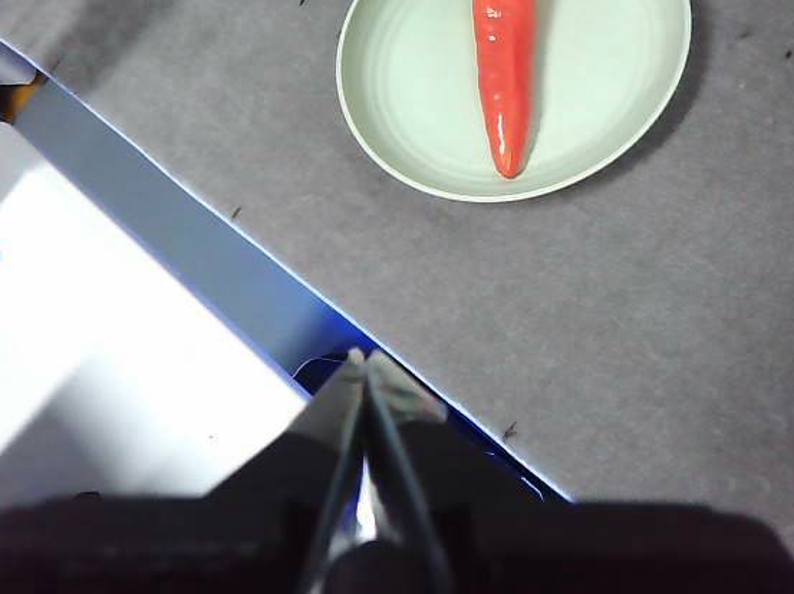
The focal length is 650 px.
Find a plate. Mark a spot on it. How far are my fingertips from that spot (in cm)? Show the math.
Where the fingertips would meet: at (367, 372), depth: about 13.4 cm
Plate: at (600, 63), depth: about 37.1 cm
Ahead = object depth - fingertip depth = 37.1 - 13.4 = 23.7 cm
Right of the fingertips: about 13.3 cm
Down from the fingertips: about -13.1 cm
Straight-line distance = sqrt(ahead^2 + right^2 + down^2) = sqrt(23.7^2 + 13.3^2 + (-13.1)^2) = 30.2 cm
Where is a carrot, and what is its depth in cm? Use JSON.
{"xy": [503, 42], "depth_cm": 36.4}
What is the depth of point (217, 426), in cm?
38.8
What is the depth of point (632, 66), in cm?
36.4
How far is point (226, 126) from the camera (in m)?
0.448
